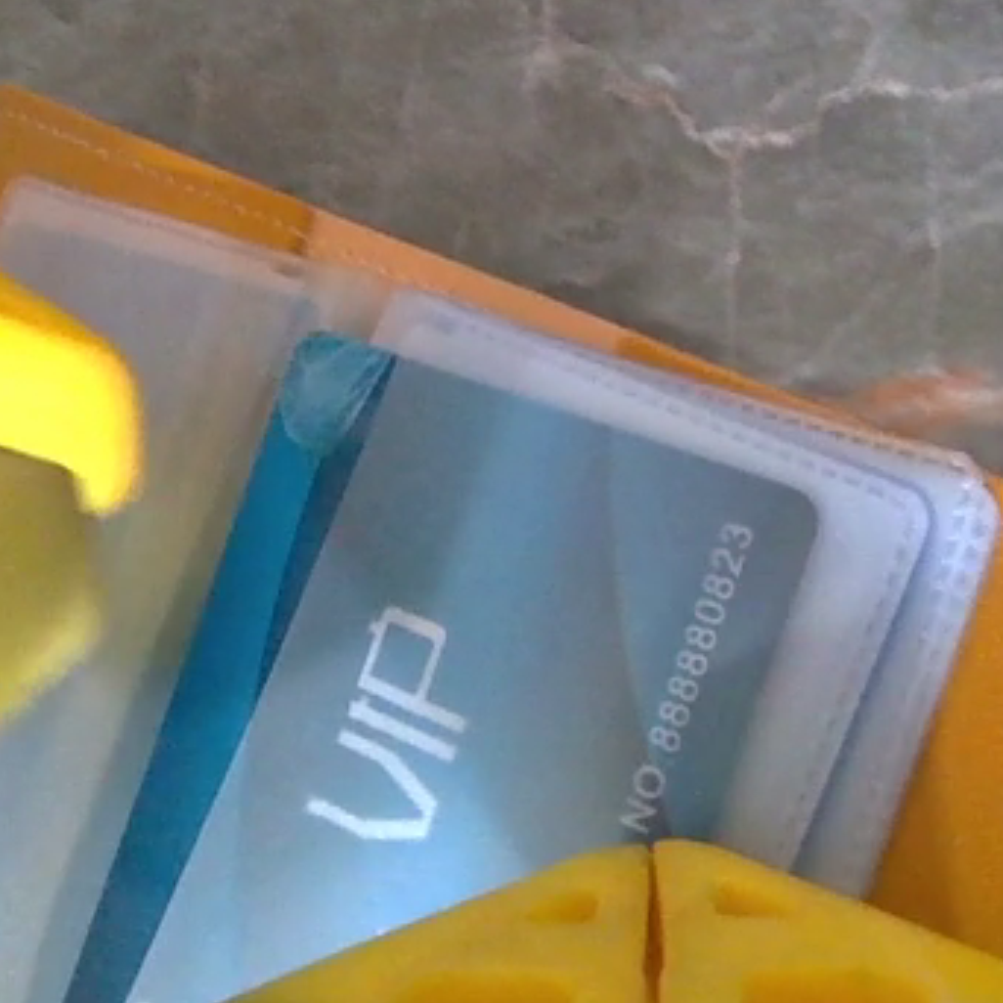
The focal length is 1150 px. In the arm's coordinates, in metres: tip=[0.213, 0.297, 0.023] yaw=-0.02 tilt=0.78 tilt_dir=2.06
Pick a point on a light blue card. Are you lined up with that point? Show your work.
Light blue card: pixel (473, 743)
Spot straight below the gripper: (709, 885)
Gap right in the picture ≈ -0.017 m
Gap up in the picture ≈ 0.012 m
Picture right, in the arm's axes = (cos(yaw), sin(yaw)) = (cos(-0.02), sin(-0.02)) = (1.000, -0.020)
Picture up, in the arm's axes = (-sin(yaw), cos(yaw)) = (0.020, 1.000)
Move = gap right · picture right + gap up · picture up = -0.017 · (1.000, -0.020) + 0.012 · (0.020, 1.000) = (-0.017, 0.012) m
Goal = tip + move = (0.213, 0.297) + (-0.017, 0.012) = (0.196, 0.309) m
Length of the move = √((-0.017)² + 0.012²) = 0.021 m
Lined up (within 0.02 m)? 0.021 ≥ 0.02, so no
